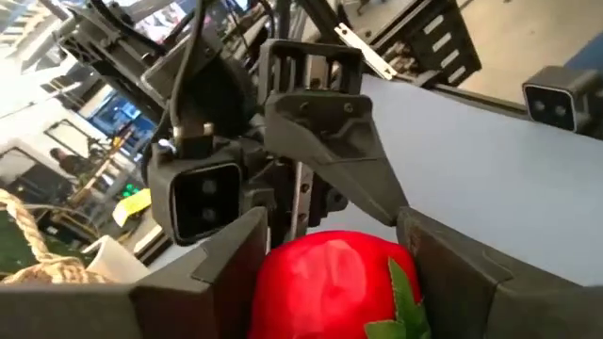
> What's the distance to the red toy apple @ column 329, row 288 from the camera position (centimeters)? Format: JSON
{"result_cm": 8}
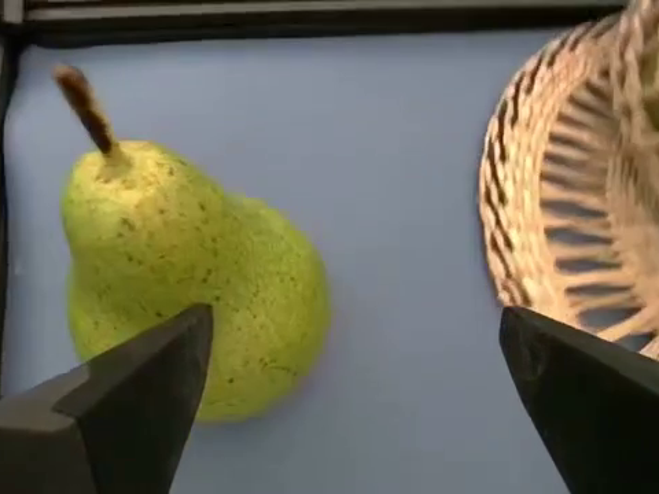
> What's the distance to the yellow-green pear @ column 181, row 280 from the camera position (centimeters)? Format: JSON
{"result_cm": 11}
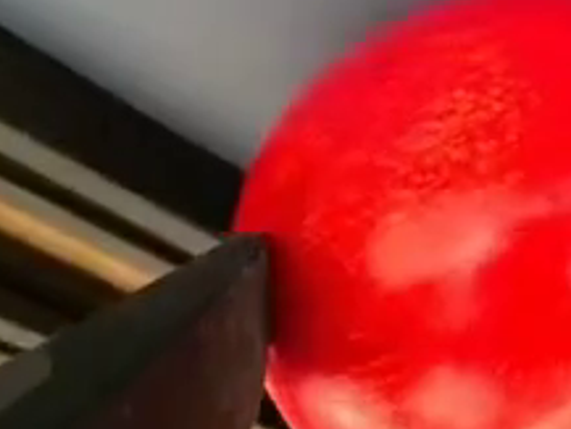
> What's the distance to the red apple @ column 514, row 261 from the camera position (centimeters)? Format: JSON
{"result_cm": 9}
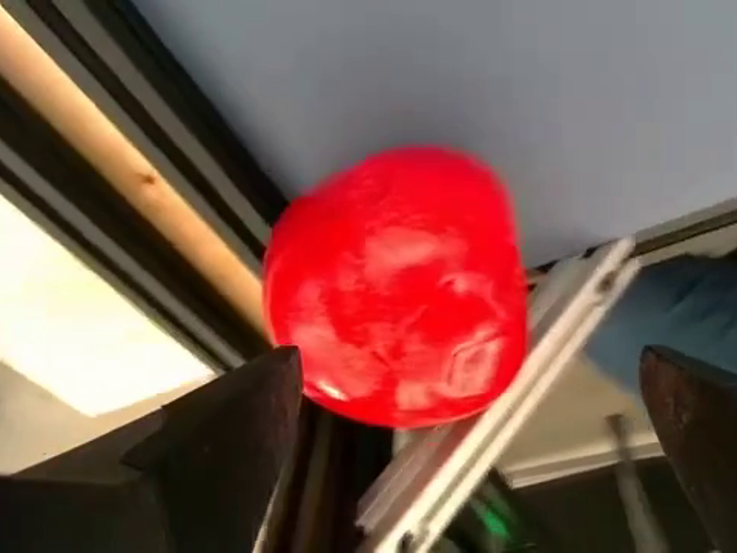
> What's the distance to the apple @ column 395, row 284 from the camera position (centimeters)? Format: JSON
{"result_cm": 12}
